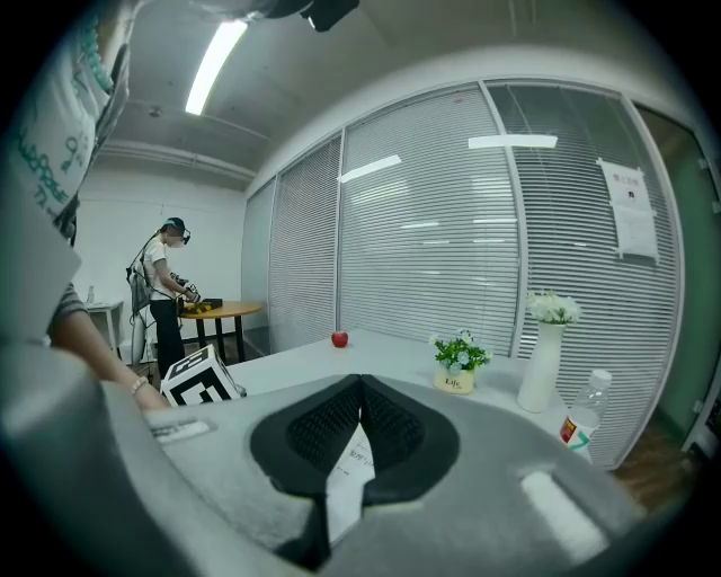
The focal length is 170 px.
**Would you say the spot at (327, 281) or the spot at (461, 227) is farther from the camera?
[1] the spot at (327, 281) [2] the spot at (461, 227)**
[1] the spot at (327, 281)

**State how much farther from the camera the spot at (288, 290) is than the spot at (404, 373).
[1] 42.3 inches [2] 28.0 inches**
[1] 42.3 inches

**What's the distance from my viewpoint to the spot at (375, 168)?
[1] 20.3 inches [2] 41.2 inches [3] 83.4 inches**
[2] 41.2 inches

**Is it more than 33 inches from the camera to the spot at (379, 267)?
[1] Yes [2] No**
[1] Yes

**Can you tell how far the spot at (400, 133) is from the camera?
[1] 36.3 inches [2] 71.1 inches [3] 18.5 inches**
[1] 36.3 inches

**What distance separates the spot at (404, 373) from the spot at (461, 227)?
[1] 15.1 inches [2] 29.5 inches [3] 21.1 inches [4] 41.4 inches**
[2] 29.5 inches

